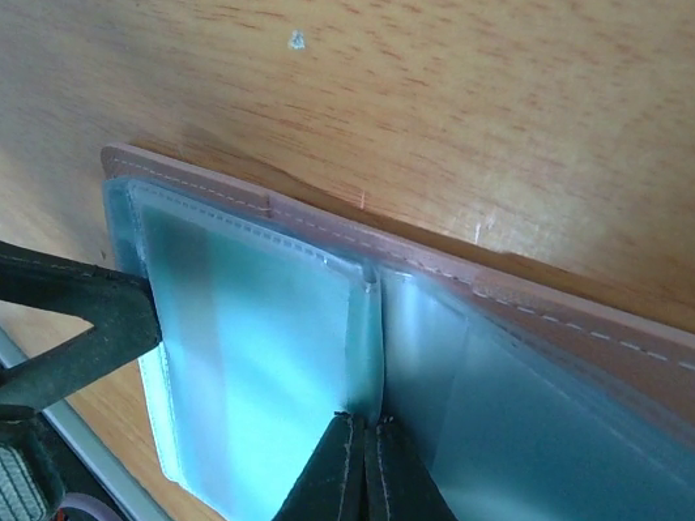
> If you stretched a string from the point at (156, 384) straight to the point at (470, 370), how long would it be? [centimeters]
9.5 centimetres
> how far the point at (131, 303) from the point at (408, 150)
[centimeters]
8.0 centimetres
> Judge whether the point at (156, 384) lies more than 6 centimetres away from the camera. Write 1 for yes and 0 for no.
1
> Give me the direct distance from the point at (436, 9) to the point at (119, 82). [centimeters]
8.4 centimetres
> How far off is the point at (216, 256) from whoever took this picture? [centimeters]
9.9 centimetres
> camera to the point at (131, 303) distance pls
[centimeters]
11.9 centimetres
> Looking at this photo, would you say the point at (470, 370) is nearer to the camera than the point at (119, 82)? Write 1 for yes and 0 for no.
1
